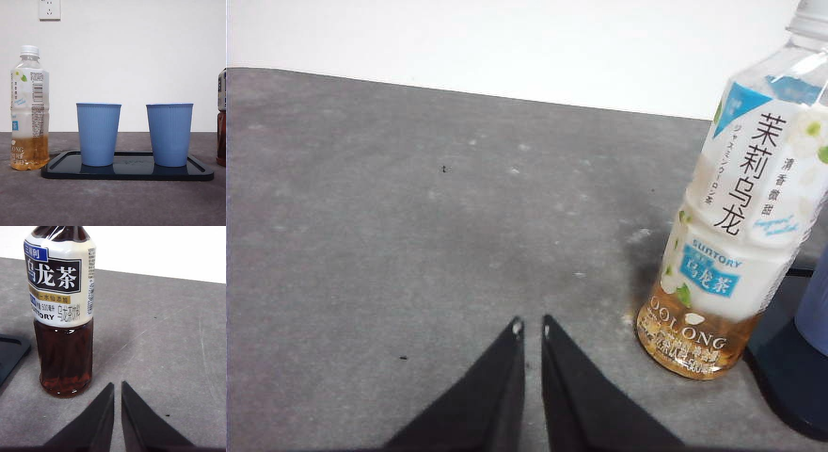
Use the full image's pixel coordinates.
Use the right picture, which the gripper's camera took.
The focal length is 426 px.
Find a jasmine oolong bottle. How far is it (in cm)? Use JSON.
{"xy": [739, 217], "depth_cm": 19.6}
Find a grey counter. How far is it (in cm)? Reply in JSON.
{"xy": [415, 236], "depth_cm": 34.7}
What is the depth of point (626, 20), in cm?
64.8
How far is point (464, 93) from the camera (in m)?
0.684
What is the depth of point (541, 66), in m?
0.676
